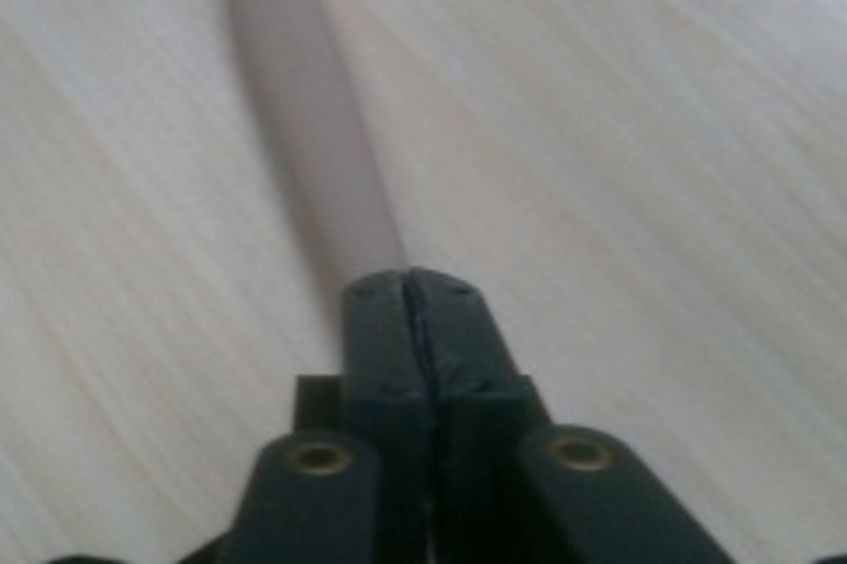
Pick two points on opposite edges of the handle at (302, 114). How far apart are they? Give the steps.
Real size ≈ 2.6 cm
Edge pixels: (261, 129), (357, 95)
Size in the image = √((357 - 261)² + (129 - 95)²) = 102 px
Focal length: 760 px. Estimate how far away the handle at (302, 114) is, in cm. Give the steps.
Distance from the camera = focal length × real size / size in the image = 760 × 2.6 / 102 = 19.4 cm
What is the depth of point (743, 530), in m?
0.168
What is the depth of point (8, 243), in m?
0.184
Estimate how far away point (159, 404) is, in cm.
17.1
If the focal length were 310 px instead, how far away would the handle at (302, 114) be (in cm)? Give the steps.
Distance from the camera = focal length × real size / size in the image = 310 × 2.6 / 102 = 7.9 cm
